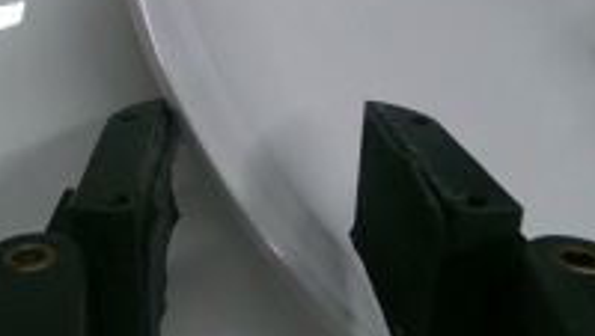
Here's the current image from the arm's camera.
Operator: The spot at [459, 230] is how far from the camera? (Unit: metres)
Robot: approximately 0.074 meters
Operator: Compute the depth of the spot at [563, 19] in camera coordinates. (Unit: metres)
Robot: approximately 0.216 meters
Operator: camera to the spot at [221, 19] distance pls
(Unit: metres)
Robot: approximately 0.128 meters
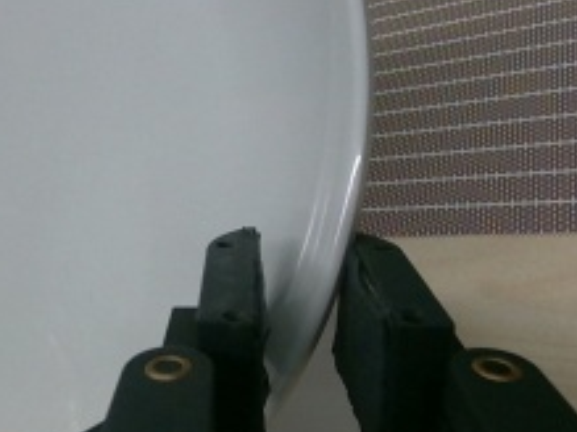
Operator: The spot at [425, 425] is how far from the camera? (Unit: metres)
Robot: approximately 0.077 meters
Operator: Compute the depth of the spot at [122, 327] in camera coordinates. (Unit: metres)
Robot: approximately 0.139 meters
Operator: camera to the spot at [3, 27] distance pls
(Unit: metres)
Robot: approximately 0.184 meters
